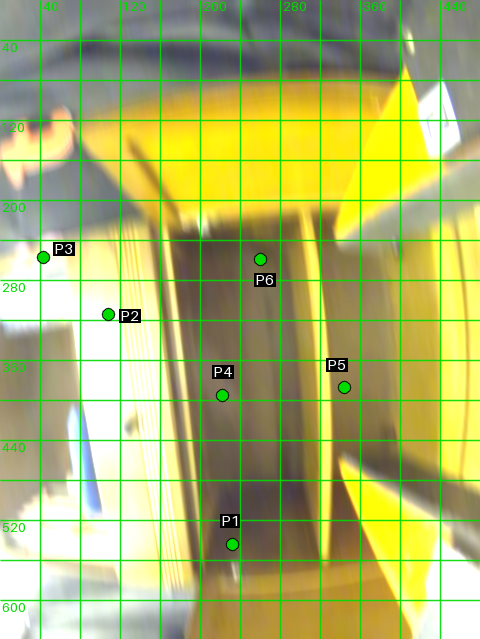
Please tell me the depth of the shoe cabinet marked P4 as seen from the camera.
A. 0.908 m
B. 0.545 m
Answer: A.
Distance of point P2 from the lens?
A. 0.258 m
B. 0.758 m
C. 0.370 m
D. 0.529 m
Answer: D.
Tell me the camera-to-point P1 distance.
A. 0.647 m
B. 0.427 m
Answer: A.
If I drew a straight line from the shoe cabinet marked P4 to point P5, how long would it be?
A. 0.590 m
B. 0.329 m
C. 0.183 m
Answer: B.
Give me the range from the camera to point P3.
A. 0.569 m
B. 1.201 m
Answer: A.
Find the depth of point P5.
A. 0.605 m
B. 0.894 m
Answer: B.
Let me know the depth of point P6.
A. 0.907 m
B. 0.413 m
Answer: A.
